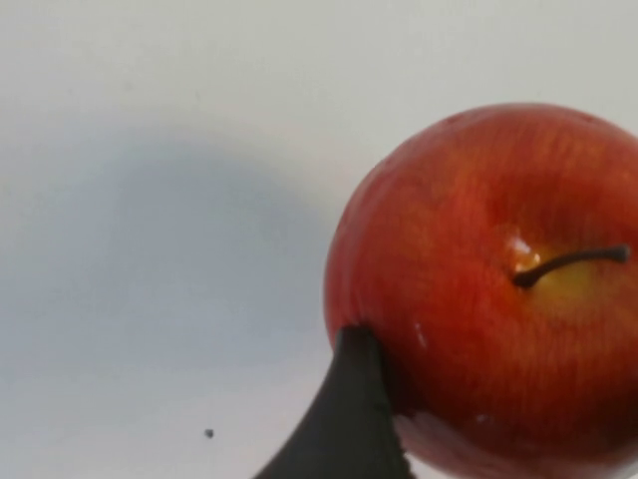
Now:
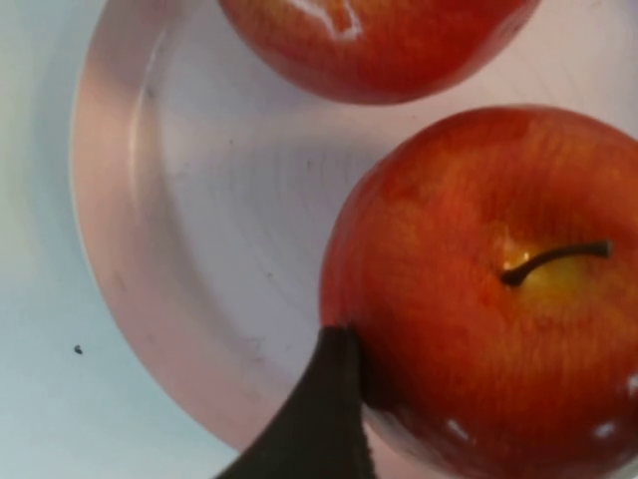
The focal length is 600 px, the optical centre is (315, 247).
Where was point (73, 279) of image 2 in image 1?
out of view
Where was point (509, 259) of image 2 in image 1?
moved
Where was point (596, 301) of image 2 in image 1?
moved
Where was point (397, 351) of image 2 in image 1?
moved
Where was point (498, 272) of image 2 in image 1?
moved
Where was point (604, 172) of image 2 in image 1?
moved
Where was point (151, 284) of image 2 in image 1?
out of view
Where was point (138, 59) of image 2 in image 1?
out of view
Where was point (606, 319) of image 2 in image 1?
moved
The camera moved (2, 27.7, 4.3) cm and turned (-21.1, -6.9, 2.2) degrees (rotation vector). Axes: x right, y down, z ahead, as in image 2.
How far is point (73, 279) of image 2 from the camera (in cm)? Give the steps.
Match in image 1: out of view, so can't triangulate
Estimated depth ~ 20.2 cm
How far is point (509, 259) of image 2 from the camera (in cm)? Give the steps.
Match in image 1: it moved, so can't triangulate
Estimated depth ~ 10.7 cm
